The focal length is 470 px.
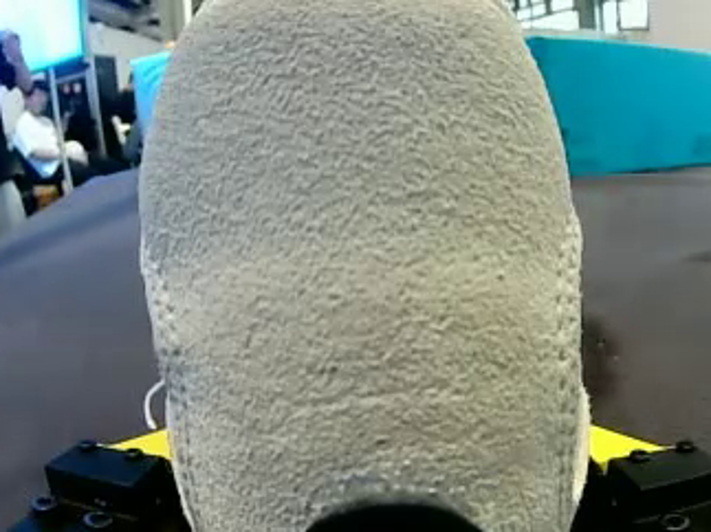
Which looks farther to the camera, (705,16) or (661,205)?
(705,16)

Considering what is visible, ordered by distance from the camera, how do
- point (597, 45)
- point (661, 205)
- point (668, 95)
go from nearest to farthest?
point (661, 205) < point (597, 45) < point (668, 95)

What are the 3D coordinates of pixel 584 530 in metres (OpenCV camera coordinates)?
(0.044, 0.053, 0.072)

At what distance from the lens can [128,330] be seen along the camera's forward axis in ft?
0.746

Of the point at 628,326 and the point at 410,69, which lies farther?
the point at 628,326

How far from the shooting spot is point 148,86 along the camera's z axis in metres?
2.874

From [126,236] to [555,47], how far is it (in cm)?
43.4

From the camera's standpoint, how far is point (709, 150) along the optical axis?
42.9 cm

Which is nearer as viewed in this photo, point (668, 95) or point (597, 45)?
point (597, 45)

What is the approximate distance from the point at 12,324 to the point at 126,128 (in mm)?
4651

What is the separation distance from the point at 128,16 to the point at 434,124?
670.3cm

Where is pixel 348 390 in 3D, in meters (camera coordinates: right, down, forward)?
(-0.001, 0.015, 0.055)

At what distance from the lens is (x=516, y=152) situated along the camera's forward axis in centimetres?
5.9

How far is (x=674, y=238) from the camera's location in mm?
257

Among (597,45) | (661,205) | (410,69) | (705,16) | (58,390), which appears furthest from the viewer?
(705,16)

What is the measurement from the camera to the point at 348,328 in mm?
55

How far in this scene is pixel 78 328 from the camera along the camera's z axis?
0.771ft

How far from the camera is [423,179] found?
56 mm

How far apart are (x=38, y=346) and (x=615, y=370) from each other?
0.289 metres

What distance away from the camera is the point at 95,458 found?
0.073 meters

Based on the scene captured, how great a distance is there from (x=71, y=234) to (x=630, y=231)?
0.530 meters

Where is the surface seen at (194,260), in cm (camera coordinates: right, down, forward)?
(-2.2, -0.1, 6.0)

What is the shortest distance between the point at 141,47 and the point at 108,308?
6304 mm
